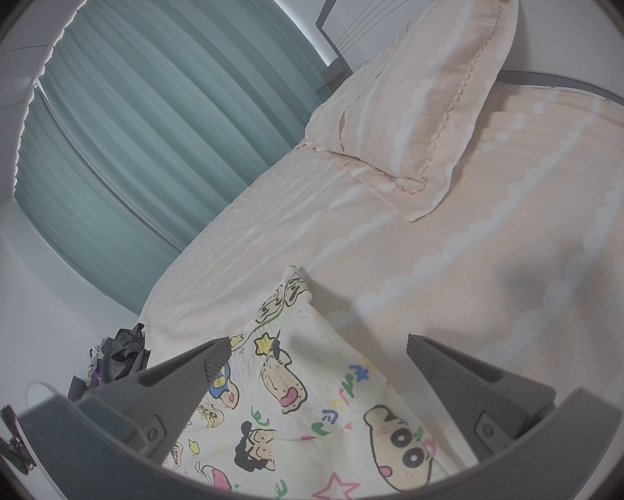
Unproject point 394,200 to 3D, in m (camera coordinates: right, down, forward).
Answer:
(0.089, -0.053, 0.191)

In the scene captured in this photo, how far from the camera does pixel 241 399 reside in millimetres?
128

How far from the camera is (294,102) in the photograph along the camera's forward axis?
1027mm

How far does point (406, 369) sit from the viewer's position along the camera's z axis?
0.095 meters

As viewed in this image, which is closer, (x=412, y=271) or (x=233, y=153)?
(x=412, y=271)

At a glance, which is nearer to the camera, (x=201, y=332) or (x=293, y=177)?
(x=201, y=332)

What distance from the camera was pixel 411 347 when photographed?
85 mm

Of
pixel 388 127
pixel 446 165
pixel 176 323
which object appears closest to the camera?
pixel 446 165

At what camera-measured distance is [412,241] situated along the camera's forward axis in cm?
15.1

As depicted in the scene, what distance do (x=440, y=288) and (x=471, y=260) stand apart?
32mm

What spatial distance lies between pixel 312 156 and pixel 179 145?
3.720 ft

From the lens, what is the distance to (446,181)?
0.496 ft

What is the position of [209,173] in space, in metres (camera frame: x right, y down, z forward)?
(-0.725, -0.540, 1.172)

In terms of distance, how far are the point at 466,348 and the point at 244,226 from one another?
1.642 feet

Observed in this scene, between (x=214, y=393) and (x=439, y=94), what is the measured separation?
1.305 feet

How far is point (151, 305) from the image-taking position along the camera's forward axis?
84.2 centimetres

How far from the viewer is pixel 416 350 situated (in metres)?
0.080

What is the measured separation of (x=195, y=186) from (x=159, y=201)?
34.7cm

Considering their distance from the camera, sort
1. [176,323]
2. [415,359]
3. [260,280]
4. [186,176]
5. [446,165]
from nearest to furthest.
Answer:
[415,359], [446,165], [260,280], [176,323], [186,176]

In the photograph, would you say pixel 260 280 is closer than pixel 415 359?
No

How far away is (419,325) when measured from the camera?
0.107m

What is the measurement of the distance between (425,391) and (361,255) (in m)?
0.122

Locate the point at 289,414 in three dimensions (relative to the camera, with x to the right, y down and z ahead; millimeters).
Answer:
(-15, 106, 97)
